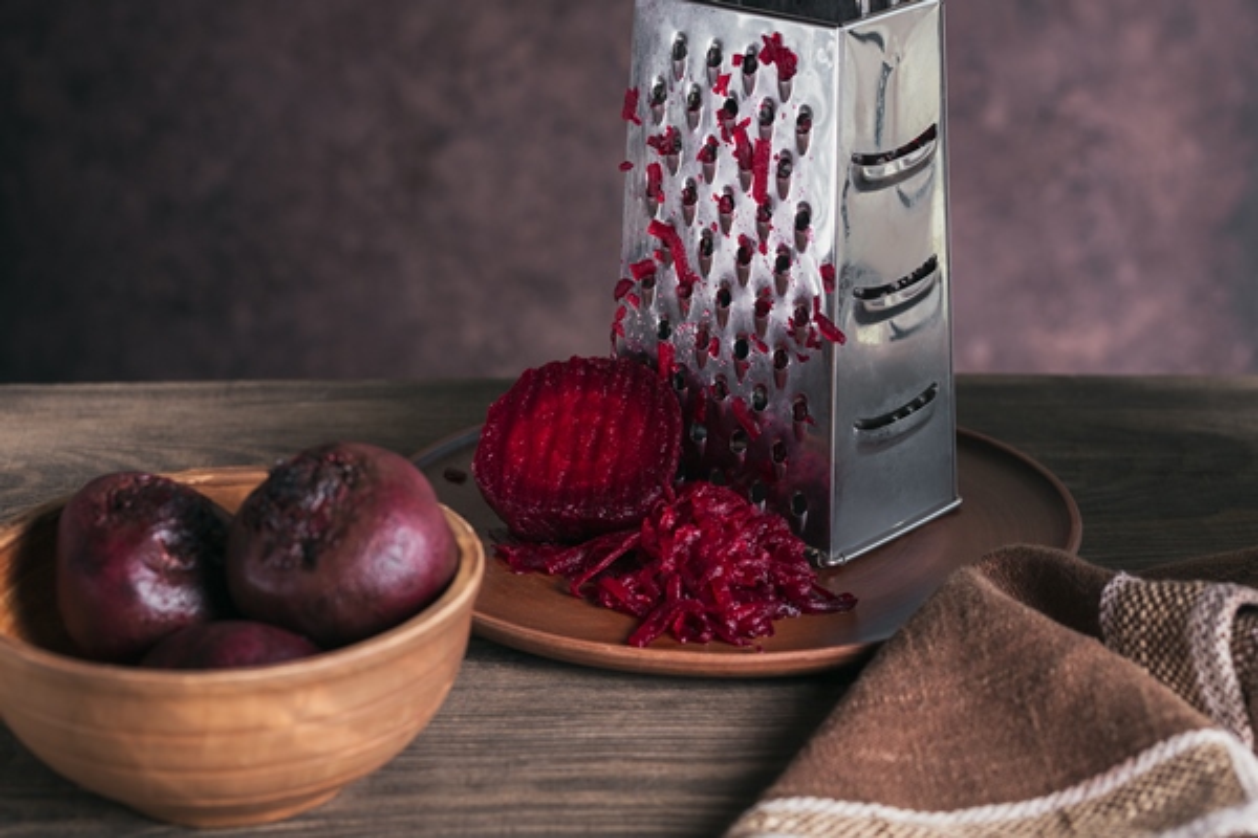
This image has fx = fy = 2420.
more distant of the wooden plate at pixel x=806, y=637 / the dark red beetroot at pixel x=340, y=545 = the wooden plate
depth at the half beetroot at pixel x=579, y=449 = 929 mm
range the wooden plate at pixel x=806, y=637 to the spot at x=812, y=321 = 131 mm
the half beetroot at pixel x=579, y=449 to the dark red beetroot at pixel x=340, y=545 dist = 216 mm
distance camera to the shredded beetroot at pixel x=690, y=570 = 870 mm
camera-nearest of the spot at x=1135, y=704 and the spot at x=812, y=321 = the spot at x=1135, y=704
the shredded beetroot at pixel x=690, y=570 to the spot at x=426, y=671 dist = 166 mm
